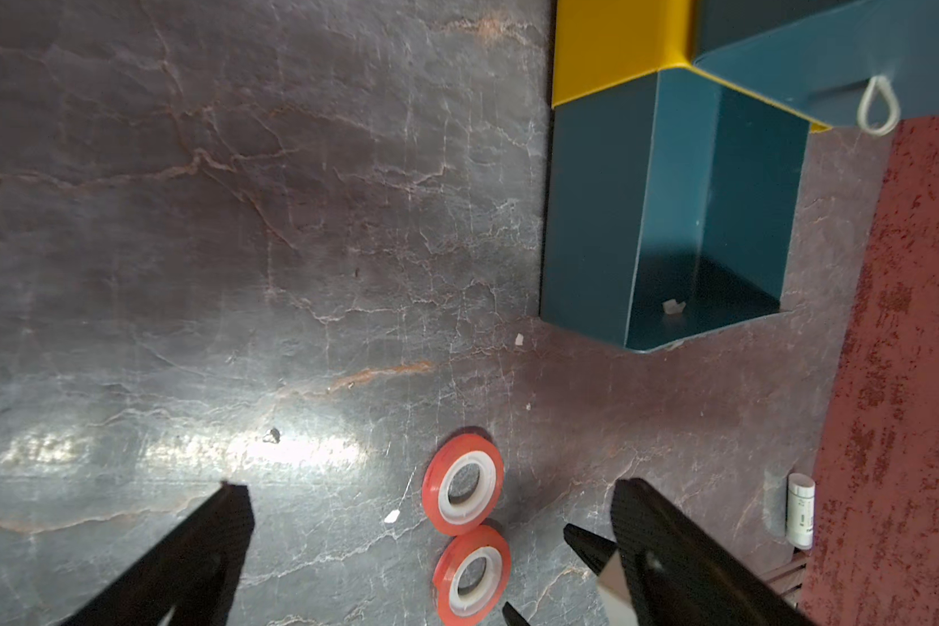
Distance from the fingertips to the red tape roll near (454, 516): 144 mm.
